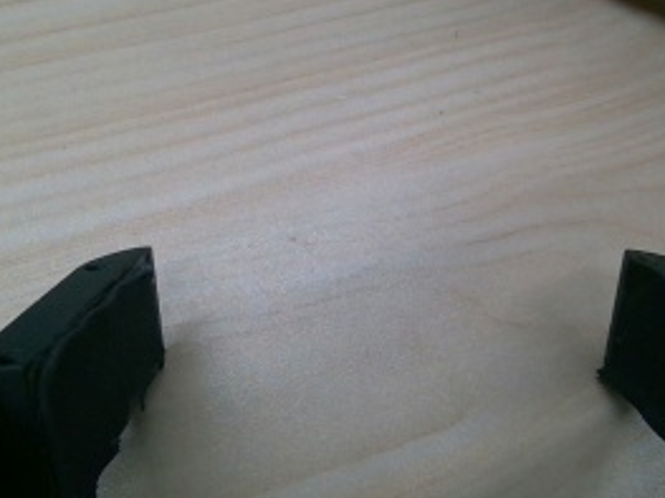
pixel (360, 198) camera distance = 5 in
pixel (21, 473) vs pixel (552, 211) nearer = Pixel (21, 473)
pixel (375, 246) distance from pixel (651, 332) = 2 in
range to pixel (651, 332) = 3 in
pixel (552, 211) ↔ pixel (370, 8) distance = 3 in
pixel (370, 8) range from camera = 6 in
